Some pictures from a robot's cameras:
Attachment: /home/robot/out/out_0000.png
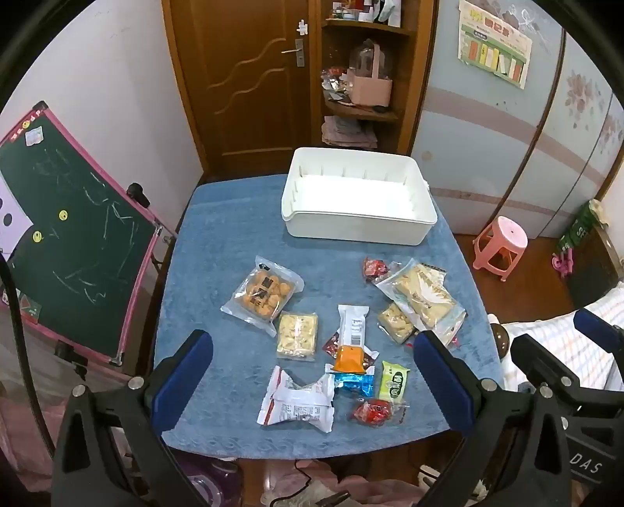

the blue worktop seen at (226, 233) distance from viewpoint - 52.0 centimetres
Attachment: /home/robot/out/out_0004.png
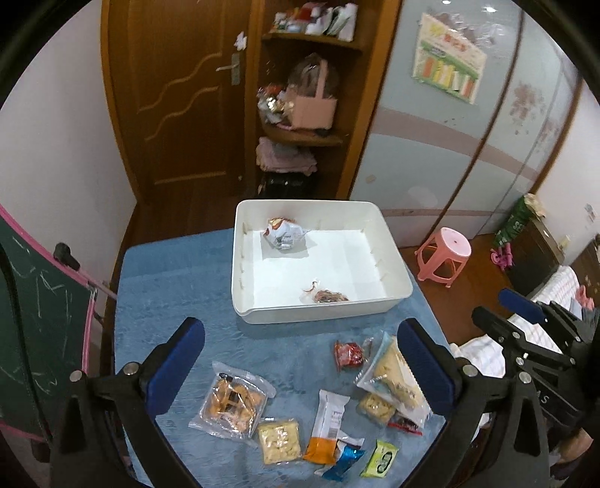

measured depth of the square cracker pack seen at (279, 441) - 25.8 centimetres
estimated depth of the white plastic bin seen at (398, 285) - 41.6 centimetres
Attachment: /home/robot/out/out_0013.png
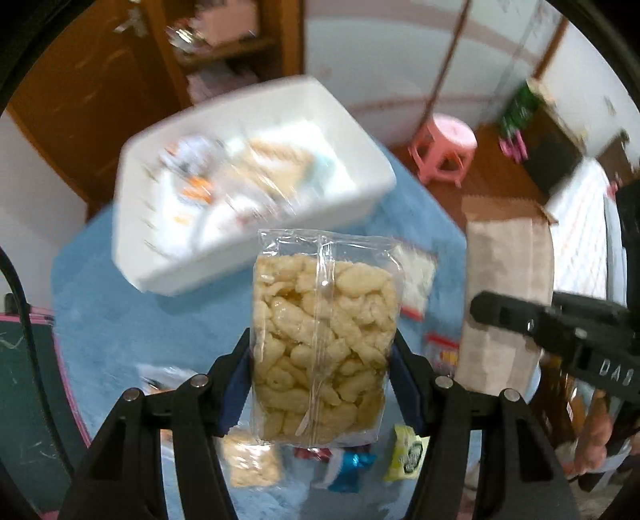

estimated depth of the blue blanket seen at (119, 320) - 25.0 centimetres
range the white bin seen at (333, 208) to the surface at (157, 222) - 25.7 centimetres
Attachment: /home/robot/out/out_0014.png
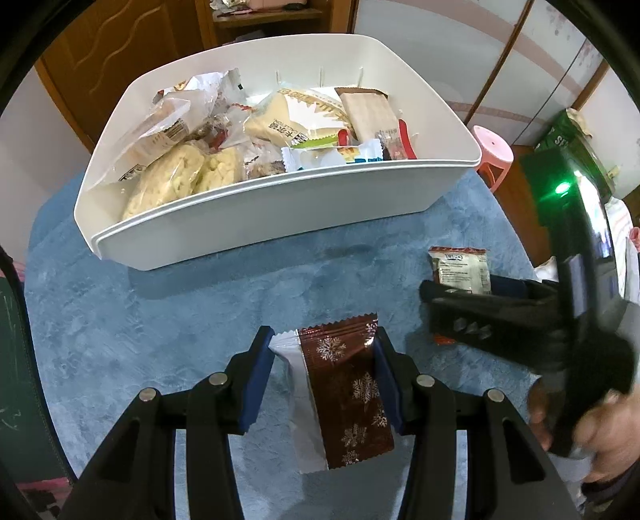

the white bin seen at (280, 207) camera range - 14.7 centimetres
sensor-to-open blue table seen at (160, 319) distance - 17.0 centimetres
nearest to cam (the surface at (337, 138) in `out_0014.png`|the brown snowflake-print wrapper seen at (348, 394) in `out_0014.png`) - the brown snowflake-print wrapper seen at (348, 394) in `out_0014.png`
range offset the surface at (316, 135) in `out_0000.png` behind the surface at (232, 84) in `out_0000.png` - 33.5 centimetres
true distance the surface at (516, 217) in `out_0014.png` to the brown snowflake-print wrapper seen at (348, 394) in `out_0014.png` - 151.7 centimetres
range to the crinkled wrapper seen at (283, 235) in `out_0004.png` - 46.2 centimetres
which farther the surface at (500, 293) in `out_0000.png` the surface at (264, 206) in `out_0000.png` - the surface at (500, 293) in `out_0000.png`
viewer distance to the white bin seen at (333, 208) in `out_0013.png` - 23.0 centimetres
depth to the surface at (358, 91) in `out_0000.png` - 81.2 centimetres
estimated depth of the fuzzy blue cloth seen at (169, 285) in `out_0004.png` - 41.9 centimetres
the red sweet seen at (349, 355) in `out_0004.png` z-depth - 35.4 centimetres
